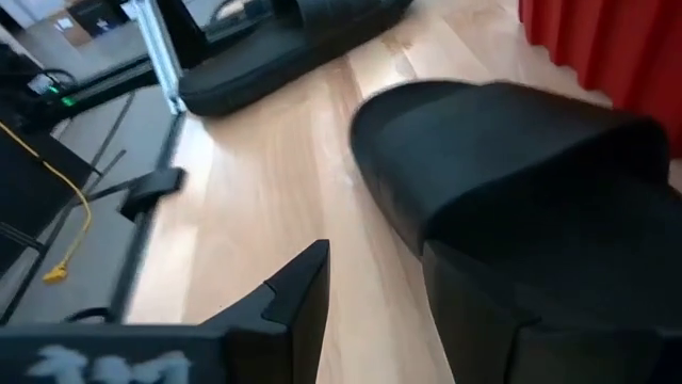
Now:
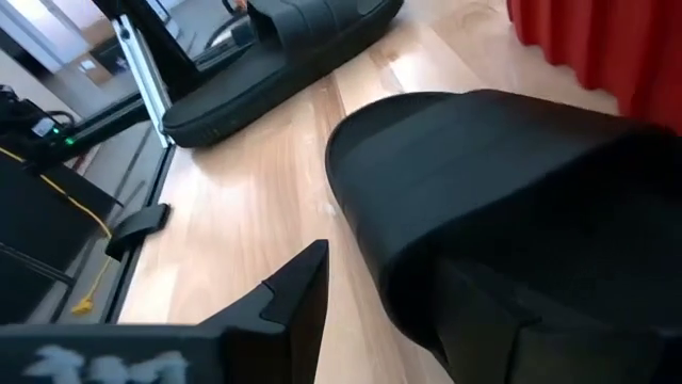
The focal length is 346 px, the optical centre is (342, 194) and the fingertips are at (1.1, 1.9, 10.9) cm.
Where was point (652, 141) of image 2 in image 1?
[645, 133]
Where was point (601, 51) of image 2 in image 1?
[603, 56]
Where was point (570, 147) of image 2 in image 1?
[574, 134]
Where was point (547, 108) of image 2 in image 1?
[555, 100]
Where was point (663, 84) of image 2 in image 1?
[653, 88]
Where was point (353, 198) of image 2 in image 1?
[389, 167]
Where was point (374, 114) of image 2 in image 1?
[396, 97]
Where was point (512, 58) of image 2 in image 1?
[519, 55]
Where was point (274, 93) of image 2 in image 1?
[289, 69]
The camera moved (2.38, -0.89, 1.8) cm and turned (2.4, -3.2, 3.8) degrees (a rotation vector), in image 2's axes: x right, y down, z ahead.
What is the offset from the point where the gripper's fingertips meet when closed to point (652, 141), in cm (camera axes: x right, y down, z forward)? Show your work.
Match in image 1: (645, 133)
Lens distortion: small
With the camera's turn undone = (645, 133) rotated by (-2.4, 3.2, -3.8) degrees = (674, 124)
Disparity in x = 674 - 652 = 22 px
Pixels from centre = 674 - 342 = 332 px
Depth = (focal length * move right - pixels from centre * move ahead) / disparity = (346 * 2.38 - 332 * 1.8) / 22 = (823.48 - 597.6) / 22 = 225.88 / 22 = 10.3 cm
Right of the camera ~ 9.4 cm
Down from the camera ~ -1.6 cm
Offset = (right, down, depth) - fingertips = (9.4, -1.6, 10.3) - (1.1, 1.9, 10.9) = (8.3, -3.5, -0.6) cm
If I closed now, would that point be between the fingertips? no
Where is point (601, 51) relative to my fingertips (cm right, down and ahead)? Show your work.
Match in image 1: (603, 56)
Lens distortion: small
With the camera's turn undone = (603, 56) rotated by (-2.4, 3.2, -3.8) degrees = (620, 49)
Disparity in x = 620 - 601 = 19 px
Pixels from centre = 620 - 342 = 278 px
Depth = (focal length * move right - pixels from centre * move ahead) / disparity = (346 * 2.38 - 278 * 1.8) / 19 = (823.48 - 500.4) / 19 = 323.08 / 19 = 17.0 cm
Right of the camera ~ 12.9 cm
Down from the camera ~ -7.1 cm
Offset = (right, down, depth) - fingertips = (12.9, -7.1, 17.0) - (1.1, 1.9, 10.9) = (11.8, -9.0, 6.1) cm
If I closed now, would that point be between the fingertips? no
